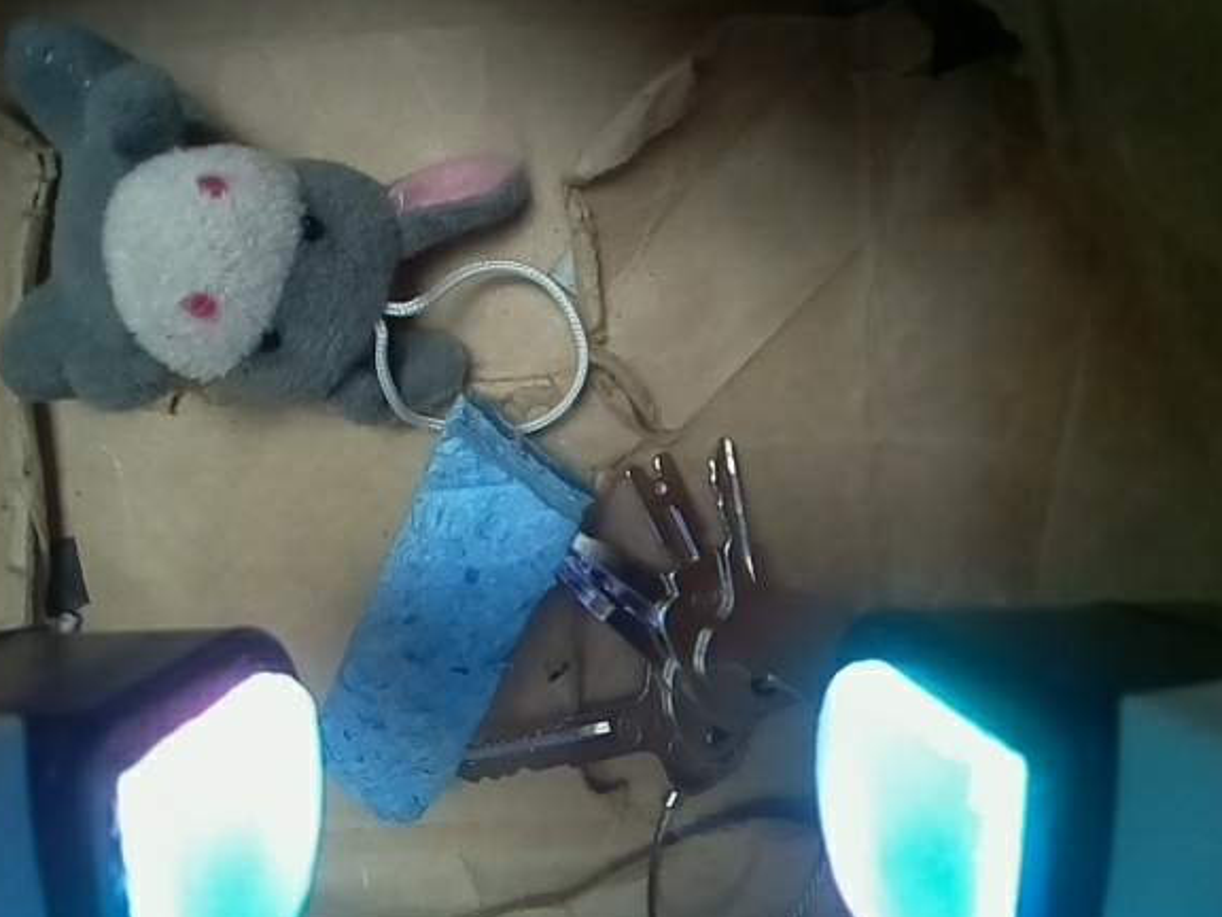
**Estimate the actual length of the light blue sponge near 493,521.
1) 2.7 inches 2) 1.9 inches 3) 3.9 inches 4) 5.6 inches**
1)

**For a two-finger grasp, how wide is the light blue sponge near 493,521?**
1.0 inches.

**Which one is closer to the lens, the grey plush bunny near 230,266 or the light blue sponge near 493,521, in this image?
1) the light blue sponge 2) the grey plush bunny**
2)

